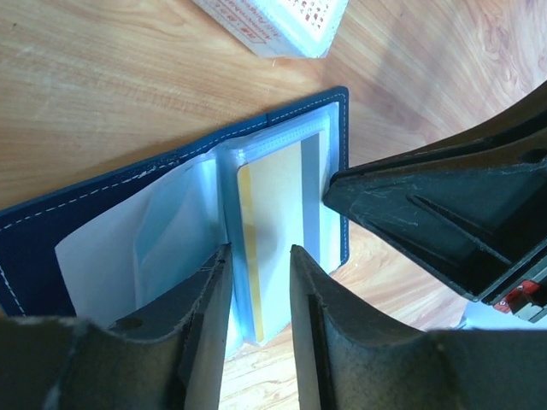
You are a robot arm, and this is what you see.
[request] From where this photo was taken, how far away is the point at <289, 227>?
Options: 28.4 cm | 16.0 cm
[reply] 16.0 cm
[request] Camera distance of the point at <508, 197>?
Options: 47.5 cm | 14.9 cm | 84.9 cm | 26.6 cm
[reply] 14.9 cm
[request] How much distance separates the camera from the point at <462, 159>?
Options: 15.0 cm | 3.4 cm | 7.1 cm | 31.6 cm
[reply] 15.0 cm
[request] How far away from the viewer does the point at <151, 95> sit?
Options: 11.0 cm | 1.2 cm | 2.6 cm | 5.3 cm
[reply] 11.0 cm
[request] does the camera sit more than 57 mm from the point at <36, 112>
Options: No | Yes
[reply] Yes
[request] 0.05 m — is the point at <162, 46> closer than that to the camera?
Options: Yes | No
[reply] No
